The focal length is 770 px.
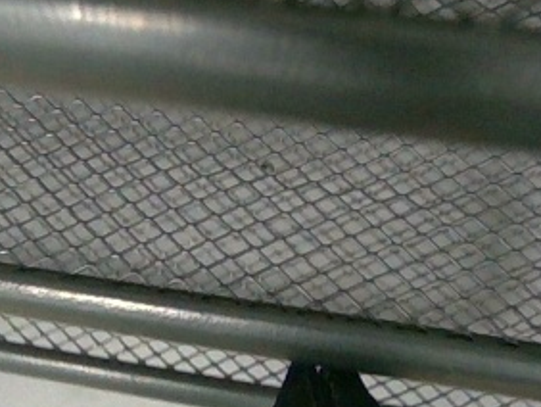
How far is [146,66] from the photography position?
77 mm

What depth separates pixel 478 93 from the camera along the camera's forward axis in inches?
3.14

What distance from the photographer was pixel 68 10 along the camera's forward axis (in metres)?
0.076

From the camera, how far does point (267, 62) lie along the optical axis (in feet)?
0.259

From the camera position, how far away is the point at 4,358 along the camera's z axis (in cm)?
11.1

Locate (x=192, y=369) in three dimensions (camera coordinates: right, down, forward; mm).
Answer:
(-12, 25, 117)

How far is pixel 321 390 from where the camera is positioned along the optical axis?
86mm

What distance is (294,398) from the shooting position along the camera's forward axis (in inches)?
3.38

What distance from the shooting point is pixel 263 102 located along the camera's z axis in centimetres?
8.1

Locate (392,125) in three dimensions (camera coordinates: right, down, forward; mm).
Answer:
(13, -8, 82)

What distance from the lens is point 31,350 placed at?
11.1 centimetres
